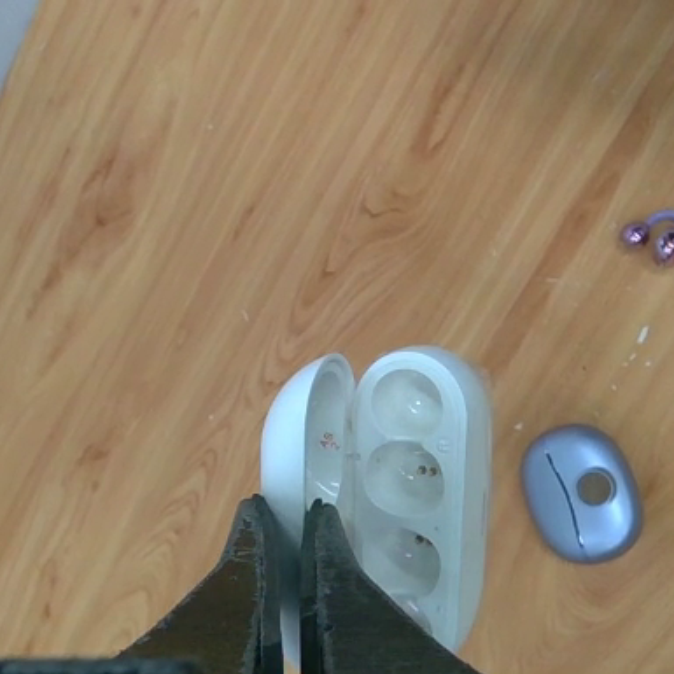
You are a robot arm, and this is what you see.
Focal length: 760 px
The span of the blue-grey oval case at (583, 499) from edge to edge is 4.5 cm.
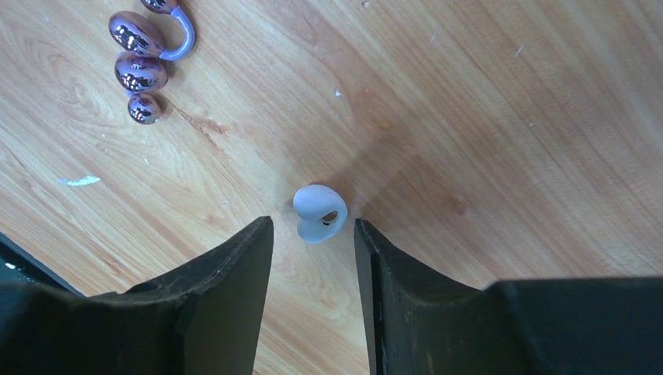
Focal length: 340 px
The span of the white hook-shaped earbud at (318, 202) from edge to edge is 2.1 cm.
